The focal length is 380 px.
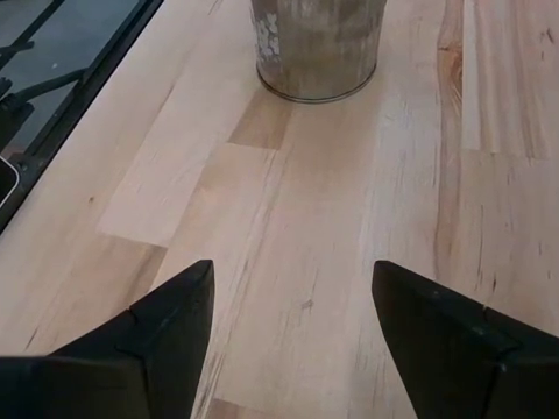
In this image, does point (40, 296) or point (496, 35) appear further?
point (496, 35)

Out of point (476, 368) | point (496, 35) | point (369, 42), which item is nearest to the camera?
point (476, 368)

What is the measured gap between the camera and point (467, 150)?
0.203 meters

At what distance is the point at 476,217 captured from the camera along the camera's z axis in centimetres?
18.2

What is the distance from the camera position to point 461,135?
0.209 m

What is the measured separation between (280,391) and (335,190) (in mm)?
99

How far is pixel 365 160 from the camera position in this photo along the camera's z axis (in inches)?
8.07

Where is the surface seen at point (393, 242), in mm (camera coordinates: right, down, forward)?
(53, 15, 178)

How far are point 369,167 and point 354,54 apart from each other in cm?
6.3

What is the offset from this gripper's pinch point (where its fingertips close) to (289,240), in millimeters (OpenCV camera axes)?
(-1, -4, 73)

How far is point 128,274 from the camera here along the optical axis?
179 mm

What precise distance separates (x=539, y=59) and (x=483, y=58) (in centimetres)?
3.2

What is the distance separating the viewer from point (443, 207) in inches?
7.32

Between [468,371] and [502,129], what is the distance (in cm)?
18.1

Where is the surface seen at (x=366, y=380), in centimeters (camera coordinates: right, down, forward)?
(3.3, 6.6, 14.7)

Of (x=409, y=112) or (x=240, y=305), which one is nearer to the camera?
(x=240, y=305)

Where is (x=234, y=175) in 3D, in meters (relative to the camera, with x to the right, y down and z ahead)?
(-0.025, -0.019, 0.206)

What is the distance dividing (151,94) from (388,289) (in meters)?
0.210

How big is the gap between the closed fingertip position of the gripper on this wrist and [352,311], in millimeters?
63

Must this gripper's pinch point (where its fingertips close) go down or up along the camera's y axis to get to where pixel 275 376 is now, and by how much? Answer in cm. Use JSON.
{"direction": "down", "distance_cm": 4.8}

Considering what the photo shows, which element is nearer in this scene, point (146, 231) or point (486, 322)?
point (486, 322)

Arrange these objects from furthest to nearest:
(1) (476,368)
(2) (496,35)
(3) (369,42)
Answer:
(2) (496,35), (3) (369,42), (1) (476,368)

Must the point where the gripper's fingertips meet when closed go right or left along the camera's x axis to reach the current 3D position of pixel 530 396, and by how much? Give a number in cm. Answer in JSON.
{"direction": "right", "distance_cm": 2.9}

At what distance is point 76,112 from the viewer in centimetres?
23.9

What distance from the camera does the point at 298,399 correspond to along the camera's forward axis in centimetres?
14.5

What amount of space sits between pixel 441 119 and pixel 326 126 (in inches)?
2.54

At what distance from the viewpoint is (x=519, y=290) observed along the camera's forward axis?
0.162 m
